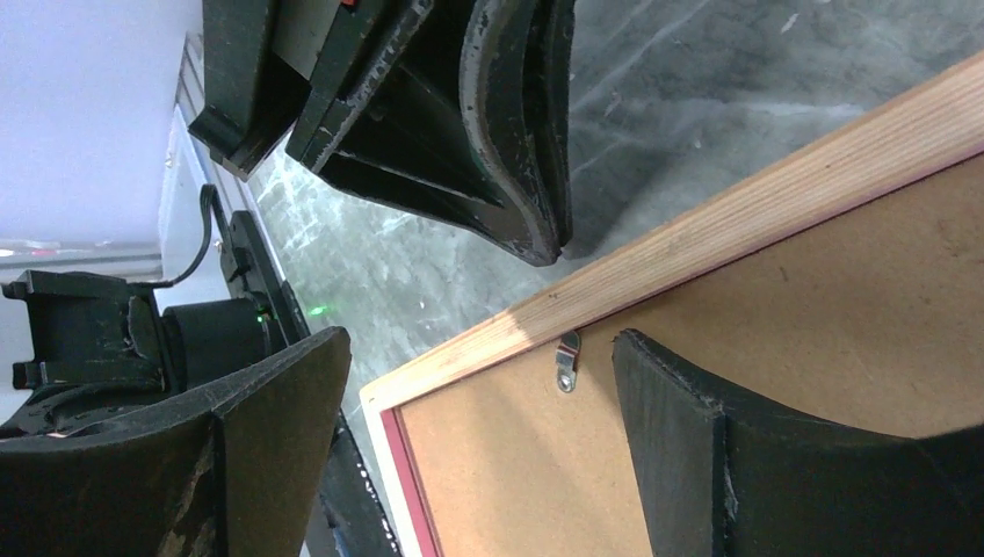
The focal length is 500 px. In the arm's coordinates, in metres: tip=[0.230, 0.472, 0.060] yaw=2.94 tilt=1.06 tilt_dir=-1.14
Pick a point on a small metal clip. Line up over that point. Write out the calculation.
Small metal clip: at (566, 362)
Going straight down, the gripper lands at: (537, 328)
Error right in the picture ≈ 0.006 m
Error up in the picture ≈ -0.012 m
Picture right, in the arm's axes = (cos(yaw), sin(yaw)) = (cos(2.94), sin(2.94)) = (-0.980, 0.200)
Picture up, in the arm's axes = (-sin(yaw), cos(yaw)) = (-0.200, -0.980)
Move = error right * picture right + error up * picture up = 0.006 * (-0.980, 0.200) + (-0.012) * (-0.200, -0.980) = (-0.003, 0.013) m
Target = tip + move = (0.230, 0.472) + (-0.003, 0.013) = (0.227, 0.485) m
Distance to move = sqrt((-0.003)^2 + 0.013^2) = 0.013 m
Lined up before moving (within 0.02 m)? 0.013 < 0.02, so yes
